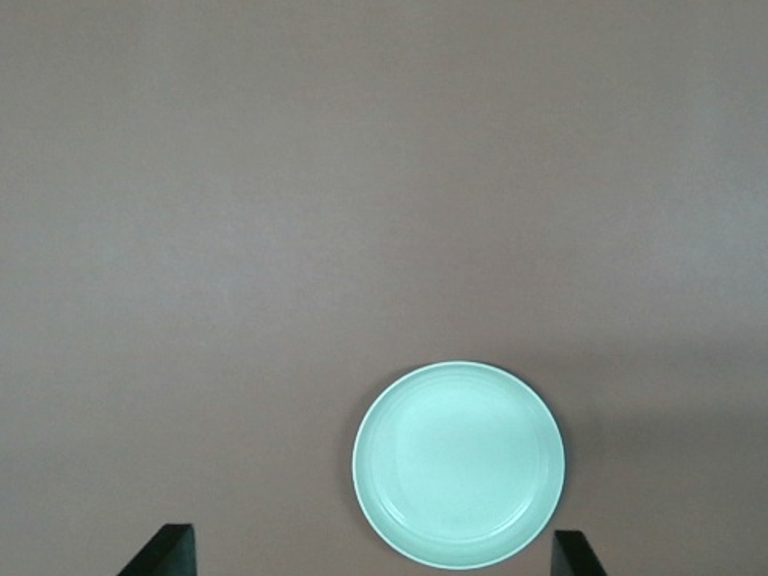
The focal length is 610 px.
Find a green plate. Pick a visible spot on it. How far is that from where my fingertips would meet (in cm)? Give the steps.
Where the fingertips would meet: at (374, 560), depth ~ 16.4 cm
Green plate: at (458, 462), depth ~ 59.1 cm
Forward = object depth - fingertip depth = 59.1 - 16.4 = 42.7 cm
Right of the fingertips ~ 5.5 cm
Down from the fingertips ~ 6.6 cm
Distance = sqrt(forward**2 + right**2 + down**2) = sqrt(42.7**2 + 5.5**2 + 6.6**2) = 43.6 cm
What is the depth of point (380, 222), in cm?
58.4
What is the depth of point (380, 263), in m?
0.586
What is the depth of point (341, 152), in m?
0.581
